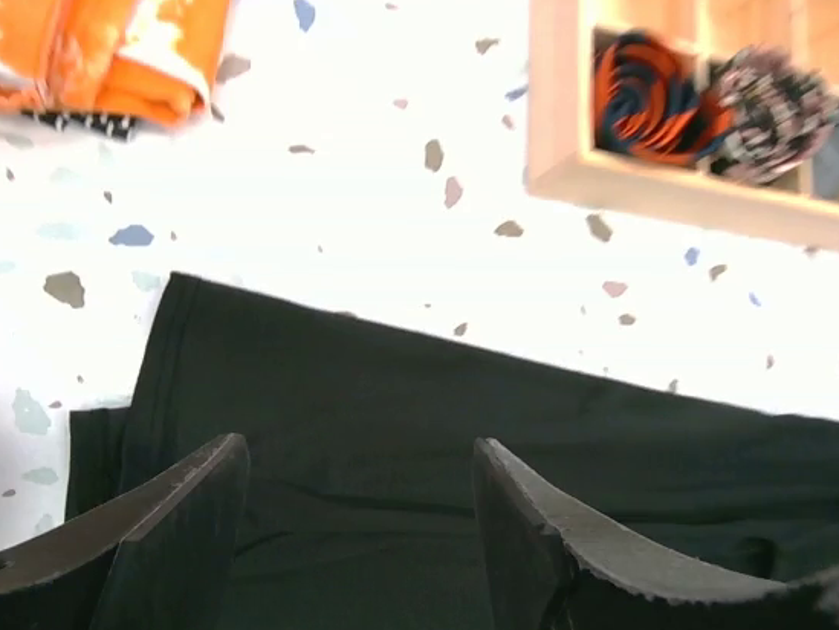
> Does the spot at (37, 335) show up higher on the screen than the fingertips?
Yes.
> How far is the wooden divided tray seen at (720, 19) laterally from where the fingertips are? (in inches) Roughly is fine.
Around 9 in to the right.
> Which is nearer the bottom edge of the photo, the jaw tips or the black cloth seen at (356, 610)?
The black cloth seen at (356, 610) is nearer the bottom of the photo than the jaw tips.
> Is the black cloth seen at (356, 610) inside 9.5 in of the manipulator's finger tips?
Yes
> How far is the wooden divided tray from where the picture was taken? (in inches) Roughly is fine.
I'd estimate 15 in.
